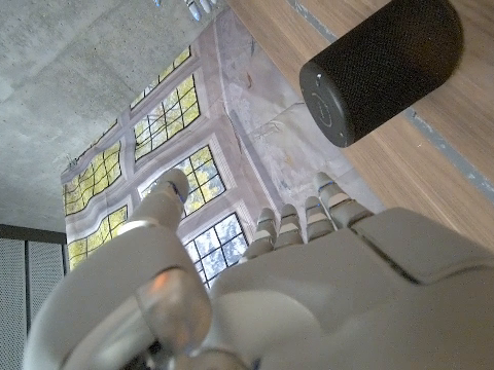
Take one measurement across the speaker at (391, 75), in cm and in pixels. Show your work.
Actual size ≈ 7.4 cm
Edge pixels: (358, 25), (411, 105)
Size in pixels = √((411 − 358)² + (105 − 25)²) = 96 px
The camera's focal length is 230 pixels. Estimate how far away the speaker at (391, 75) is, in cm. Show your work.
Distance from the camera = focal length × actual size / size in pixels = 230 × 7.4 / 96 = 17.7 cm
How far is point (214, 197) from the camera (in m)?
0.615
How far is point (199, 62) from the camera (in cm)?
81.1
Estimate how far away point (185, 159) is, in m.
0.695
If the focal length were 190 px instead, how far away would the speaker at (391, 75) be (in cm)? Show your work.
Distance from the camera = focal length × actual size / size in pixels = 190 × 7.4 / 96 = 14.6 cm
